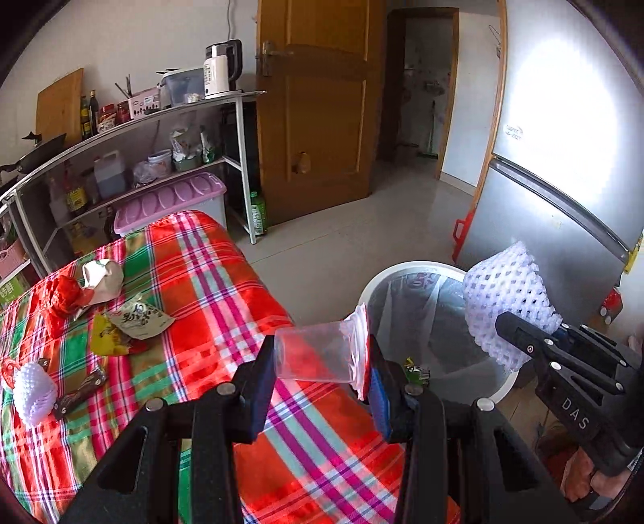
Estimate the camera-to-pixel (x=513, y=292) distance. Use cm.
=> 12.7 cm.
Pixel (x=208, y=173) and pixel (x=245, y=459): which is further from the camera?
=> Pixel (x=208, y=173).
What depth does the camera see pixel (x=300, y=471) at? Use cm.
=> 13.0 cm.
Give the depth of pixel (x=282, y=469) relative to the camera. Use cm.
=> 13.1 cm.
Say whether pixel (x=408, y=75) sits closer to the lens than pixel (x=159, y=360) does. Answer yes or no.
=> No.
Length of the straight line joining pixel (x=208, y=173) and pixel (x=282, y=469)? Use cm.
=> 131.1 cm.
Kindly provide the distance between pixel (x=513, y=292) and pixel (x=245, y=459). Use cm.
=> 21.6 cm.
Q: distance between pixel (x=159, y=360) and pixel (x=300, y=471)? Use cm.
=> 15.4 cm.
